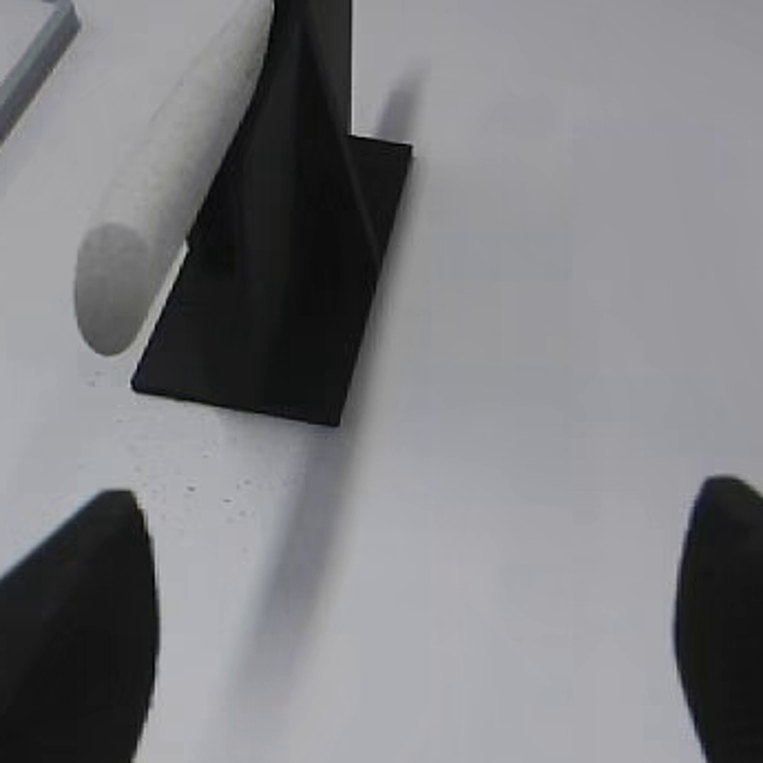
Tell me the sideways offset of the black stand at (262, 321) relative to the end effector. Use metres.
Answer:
left by 0.052
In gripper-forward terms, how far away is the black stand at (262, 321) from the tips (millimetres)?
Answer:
249
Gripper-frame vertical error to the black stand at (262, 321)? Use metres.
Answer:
down by 0.075
